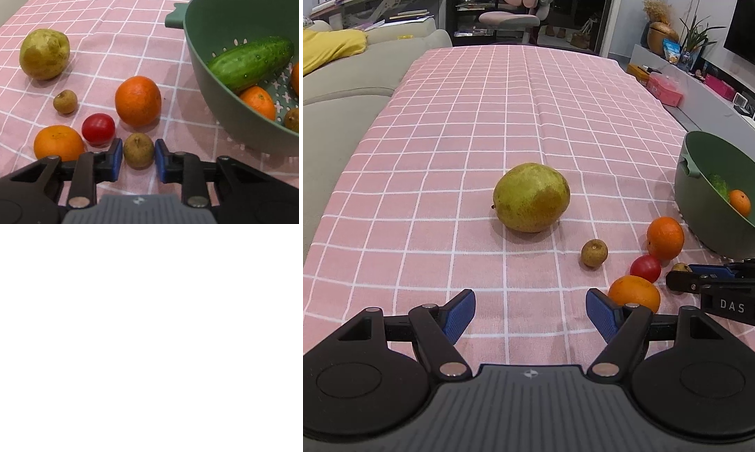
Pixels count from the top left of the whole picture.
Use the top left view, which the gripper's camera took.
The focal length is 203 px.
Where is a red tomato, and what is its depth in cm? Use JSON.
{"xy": [98, 129], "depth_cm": 17.8}
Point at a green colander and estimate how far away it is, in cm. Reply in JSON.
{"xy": [218, 3], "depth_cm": 19.8}
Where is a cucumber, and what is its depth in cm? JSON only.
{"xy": [250, 62], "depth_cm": 14.5}
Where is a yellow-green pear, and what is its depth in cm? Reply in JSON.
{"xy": [44, 54], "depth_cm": 21.6}
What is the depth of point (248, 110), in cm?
10.1
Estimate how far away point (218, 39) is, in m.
0.222
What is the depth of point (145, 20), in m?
0.304
